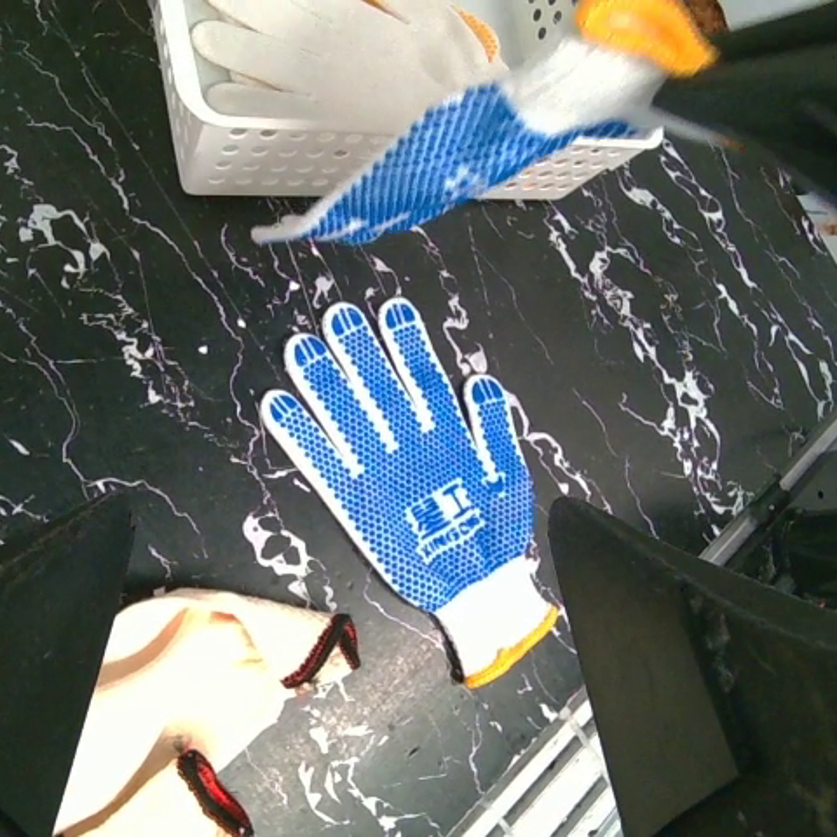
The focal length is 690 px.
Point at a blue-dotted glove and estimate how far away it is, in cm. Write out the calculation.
Location: (431, 496)
Opposite edges: (325, 334), (552, 621)
Span in the image = √((552 - 325)² + (621 - 334)²) = 366 px
Physical span ≈ 21.4 cm
Distance = focal length · physical span / span in the image = 690 · 21.4 / 366 = 40.3 cm
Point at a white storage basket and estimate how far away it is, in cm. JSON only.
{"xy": [229, 156], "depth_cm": 33.8}
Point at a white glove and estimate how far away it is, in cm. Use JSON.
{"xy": [346, 65], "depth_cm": 41.7}
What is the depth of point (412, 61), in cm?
43.5
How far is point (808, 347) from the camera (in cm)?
56.4
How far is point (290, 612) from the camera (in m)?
0.33
